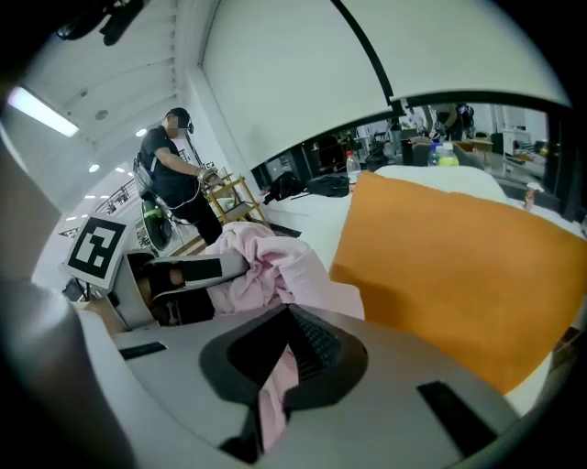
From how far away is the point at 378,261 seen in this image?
0.239 meters

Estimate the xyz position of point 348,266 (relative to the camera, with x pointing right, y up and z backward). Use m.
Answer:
(0.139, -0.071, -0.322)

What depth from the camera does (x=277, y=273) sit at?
146 millimetres

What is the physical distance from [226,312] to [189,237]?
2.943 metres

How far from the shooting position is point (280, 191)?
120.1 cm

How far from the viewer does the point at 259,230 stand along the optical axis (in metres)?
0.173

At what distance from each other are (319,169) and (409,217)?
3.860 ft

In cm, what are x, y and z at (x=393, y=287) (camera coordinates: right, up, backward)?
(17.1, -8.5, -19.8)

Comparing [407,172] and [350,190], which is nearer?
[407,172]

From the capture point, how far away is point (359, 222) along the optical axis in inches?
11.94

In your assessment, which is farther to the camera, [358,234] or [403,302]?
[358,234]

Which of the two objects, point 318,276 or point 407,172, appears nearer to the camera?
point 318,276

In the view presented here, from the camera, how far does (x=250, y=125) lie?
1.072 metres

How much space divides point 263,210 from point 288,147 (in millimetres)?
773

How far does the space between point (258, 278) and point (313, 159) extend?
1.254 metres

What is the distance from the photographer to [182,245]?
220.1 cm

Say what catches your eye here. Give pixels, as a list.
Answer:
- orange cushion (459, 265)
- person (174, 169)
- cloth (271, 265)

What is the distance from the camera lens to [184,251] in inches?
82.89
